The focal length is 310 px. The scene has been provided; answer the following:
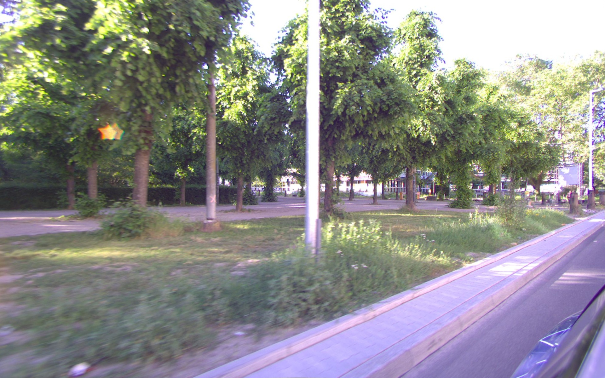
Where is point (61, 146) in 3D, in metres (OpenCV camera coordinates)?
(-12.83, -2.01, 16.97)

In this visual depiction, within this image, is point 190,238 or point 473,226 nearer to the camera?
point 190,238

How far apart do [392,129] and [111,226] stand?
29.3 feet

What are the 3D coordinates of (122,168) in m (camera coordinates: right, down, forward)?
(-13.43, -1.21, 23.89)

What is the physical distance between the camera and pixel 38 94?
12482 millimetres

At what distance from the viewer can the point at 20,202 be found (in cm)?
2049

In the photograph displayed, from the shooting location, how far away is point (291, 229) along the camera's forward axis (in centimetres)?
971

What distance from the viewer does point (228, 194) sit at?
30.2m

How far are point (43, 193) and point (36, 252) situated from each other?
63.7ft

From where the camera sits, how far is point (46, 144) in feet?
54.5

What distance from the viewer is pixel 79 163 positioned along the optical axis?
1263 centimetres

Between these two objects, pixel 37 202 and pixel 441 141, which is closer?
pixel 441 141

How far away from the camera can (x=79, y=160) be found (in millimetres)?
12612

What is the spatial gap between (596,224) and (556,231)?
3992 millimetres

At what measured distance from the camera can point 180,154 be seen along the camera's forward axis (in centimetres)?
2069

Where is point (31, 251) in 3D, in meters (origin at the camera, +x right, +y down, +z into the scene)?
(-5.34, 1.28, 6.24)

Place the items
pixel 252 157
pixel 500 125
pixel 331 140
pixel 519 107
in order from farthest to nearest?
pixel 519 107, pixel 500 125, pixel 252 157, pixel 331 140

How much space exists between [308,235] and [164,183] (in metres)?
22.8

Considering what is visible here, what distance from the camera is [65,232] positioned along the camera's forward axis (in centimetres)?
838

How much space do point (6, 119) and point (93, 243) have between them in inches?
318

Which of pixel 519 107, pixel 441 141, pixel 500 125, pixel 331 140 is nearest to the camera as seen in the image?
pixel 331 140

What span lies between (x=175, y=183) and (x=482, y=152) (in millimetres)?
24458

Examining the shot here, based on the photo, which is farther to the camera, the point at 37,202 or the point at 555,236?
the point at 37,202
